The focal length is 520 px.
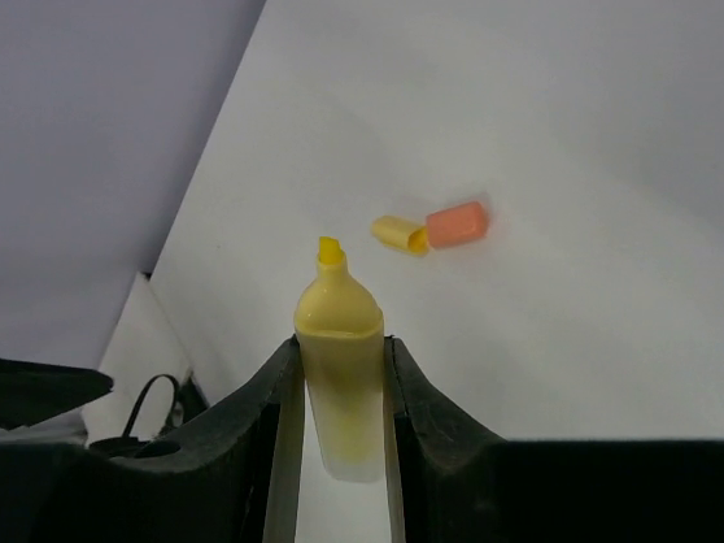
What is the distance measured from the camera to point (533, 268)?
1.039 feet

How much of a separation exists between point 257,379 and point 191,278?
520mm

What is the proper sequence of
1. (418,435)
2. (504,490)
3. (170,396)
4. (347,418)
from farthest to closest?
(170,396), (347,418), (418,435), (504,490)

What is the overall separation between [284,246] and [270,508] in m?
0.407

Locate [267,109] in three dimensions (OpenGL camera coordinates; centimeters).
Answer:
(-9.4, 16.1, -51.5)

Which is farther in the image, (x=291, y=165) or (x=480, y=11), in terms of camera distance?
(x=291, y=165)

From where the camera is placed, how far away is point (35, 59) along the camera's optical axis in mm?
464

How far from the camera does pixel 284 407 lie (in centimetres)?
9.9

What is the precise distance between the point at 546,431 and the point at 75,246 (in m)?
0.552

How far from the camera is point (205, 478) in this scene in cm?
5.3

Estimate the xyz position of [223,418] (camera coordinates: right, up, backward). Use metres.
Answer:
(-0.024, -0.025, -0.087)

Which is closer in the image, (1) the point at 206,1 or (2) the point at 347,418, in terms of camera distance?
(2) the point at 347,418

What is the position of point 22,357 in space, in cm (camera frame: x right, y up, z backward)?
(-43.7, -11.1, -65.4)

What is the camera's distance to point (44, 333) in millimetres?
652

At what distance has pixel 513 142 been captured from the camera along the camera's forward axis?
1.091 ft

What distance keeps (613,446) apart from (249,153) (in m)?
0.532

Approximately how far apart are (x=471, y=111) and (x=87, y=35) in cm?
36.7

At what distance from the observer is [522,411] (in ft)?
1.035

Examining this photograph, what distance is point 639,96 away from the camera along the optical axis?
28.3 cm

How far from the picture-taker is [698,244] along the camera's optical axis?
25.8cm

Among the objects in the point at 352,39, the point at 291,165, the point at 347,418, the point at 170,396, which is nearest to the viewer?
the point at 347,418

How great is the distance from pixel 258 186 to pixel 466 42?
0.247 m

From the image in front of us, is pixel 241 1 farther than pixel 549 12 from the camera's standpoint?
Yes
